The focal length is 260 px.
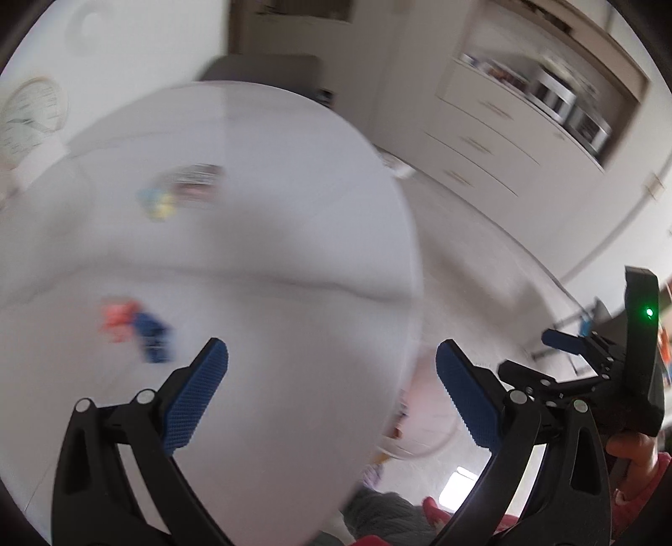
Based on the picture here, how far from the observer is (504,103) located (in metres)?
1.042

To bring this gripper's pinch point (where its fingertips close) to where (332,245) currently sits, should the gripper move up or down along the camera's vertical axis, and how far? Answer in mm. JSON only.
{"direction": "up", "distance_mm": 74}

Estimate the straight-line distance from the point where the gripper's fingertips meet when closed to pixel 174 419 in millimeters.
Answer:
85

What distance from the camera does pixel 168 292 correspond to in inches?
10.70

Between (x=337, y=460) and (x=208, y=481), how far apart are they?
0.446ft

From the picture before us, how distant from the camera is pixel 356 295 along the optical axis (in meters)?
0.314

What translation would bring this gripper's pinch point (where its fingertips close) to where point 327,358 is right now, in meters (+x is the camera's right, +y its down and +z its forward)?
(-0.003, 0.057, 0.138)

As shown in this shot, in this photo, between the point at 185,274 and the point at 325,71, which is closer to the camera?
the point at 185,274

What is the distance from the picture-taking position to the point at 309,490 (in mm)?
190

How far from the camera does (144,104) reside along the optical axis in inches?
21.92

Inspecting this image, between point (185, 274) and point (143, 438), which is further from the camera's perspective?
point (185, 274)

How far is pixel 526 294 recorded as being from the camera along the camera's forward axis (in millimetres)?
1343

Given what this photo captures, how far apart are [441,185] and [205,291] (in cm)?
191.1

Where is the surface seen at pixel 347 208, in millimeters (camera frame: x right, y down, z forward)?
(26, -101, 390)

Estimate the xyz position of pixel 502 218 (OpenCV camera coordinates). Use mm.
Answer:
(1254, -407, 1547)

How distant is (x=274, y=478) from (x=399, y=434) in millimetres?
447

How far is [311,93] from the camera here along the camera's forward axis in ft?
2.293

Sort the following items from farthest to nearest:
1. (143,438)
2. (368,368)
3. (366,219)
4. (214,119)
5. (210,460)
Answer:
1. (214,119)
2. (366,219)
3. (368,368)
4. (210,460)
5. (143,438)

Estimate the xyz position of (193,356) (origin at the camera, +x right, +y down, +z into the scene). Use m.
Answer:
(-0.147, 0.089, 0.241)

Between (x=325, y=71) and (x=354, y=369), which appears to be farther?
(x=325, y=71)

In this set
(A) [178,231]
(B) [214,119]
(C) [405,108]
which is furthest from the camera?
(C) [405,108]

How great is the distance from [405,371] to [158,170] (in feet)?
1.733

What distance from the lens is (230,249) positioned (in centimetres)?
31.8

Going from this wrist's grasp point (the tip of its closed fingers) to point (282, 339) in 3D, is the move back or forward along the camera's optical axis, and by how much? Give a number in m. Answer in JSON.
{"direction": "forward", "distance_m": 0.140}

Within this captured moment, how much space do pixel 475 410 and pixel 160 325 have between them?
305 millimetres

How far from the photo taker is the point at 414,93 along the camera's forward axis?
1.383m

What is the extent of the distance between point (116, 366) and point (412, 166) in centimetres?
203.4
